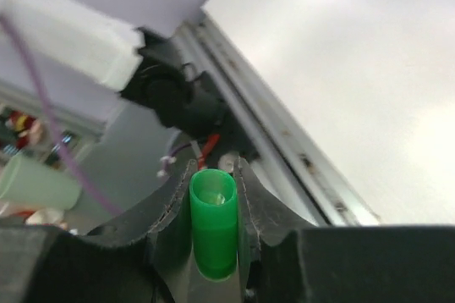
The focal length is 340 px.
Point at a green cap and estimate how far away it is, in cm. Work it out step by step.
Position in the image: (213, 190)
Opposite edges: (211, 169), (218, 280)
Size in pixels = sqrt((218 - 211)^2 + (280 - 169)^2) = 111 px
Physical size ≈ 3.8 cm
Distance = focal length * physical size / size in pixels = 340 * 3.8 / 111 = 11.6 cm
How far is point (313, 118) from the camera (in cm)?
34.6
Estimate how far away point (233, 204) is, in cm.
10.8
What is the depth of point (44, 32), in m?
0.303
